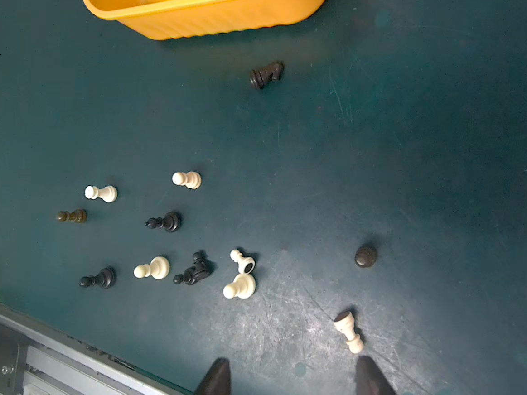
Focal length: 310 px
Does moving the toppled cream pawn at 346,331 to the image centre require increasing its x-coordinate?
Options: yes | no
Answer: no
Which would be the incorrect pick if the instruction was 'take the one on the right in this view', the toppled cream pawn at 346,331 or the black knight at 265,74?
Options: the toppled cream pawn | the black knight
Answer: the black knight
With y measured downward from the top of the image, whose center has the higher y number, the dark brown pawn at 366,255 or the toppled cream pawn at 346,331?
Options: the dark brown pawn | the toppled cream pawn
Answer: the toppled cream pawn
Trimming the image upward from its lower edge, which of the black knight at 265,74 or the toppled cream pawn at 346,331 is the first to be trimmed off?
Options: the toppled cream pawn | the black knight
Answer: the toppled cream pawn
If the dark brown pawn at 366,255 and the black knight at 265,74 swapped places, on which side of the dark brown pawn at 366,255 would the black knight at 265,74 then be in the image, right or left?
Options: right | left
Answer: right
